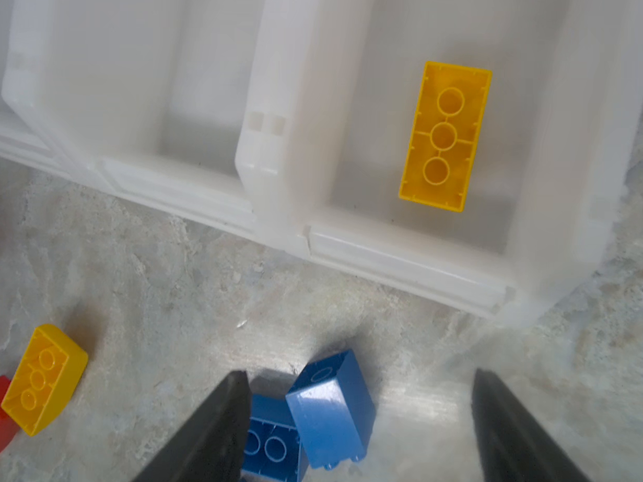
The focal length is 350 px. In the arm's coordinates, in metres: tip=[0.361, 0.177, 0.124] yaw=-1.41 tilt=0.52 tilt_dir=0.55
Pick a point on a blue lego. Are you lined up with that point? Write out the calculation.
Blue lego: pixel (329, 400)
Going straight down, the gripper lands at: (399, 286)
Offset right in the image ≈ -0.032 m
Offset up in the image ≈ -0.049 m
Image right, in the arm's axes = (cos(yaw), sin(yaw)) = (cos(-1.41), sin(-1.41)) = (0.160, -0.987)
Image up, in the arm's axes = (-sin(yaw), cos(yaw)) = (0.987, 0.160)
Move = offset right × image right + offset up × image up = -0.032 × (0.160, -0.987) + (-0.049) × (0.987, 0.160) = (-0.053, 0.024) m
New position = tip + move = (0.361, 0.177) + (-0.053, 0.024) = (0.308, 0.201) m
Length of the move = √((-0.053)² + 0.024²) = 0.058 m
Lined up (within 0.02 m)? 0.058 ≥ 0.02, so no
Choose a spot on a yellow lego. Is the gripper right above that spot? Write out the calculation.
Yellow lego: pixel (54, 361)
Going straight down, the gripper lands at: (399, 286)
Offset right in the image ≈ -0.225 m
Offset up in the image ≈ -0.052 m
Image right, in the arm's axes = (cos(yaw), sin(yaw)) = (cos(-1.41), sin(-1.41)) = (0.160, -0.987)
Image up, in the arm's axes = (-sin(yaw), cos(yaw)) = (0.987, 0.160)
Move = offset right × image right + offset up × image up = -0.225 × (0.160, -0.987) + (-0.052) × (0.987, 0.160) = (-0.087, 0.214) m
New position = tip + move = (0.361, 0.177) + (-0.087, 0.214) = (0.274, 0.391) m
Length of the move = √((-0.087)² + 0.214²) = 0.231 m
Lined up (within 0.02 m)? 0.231 ≥ 0.02, so no
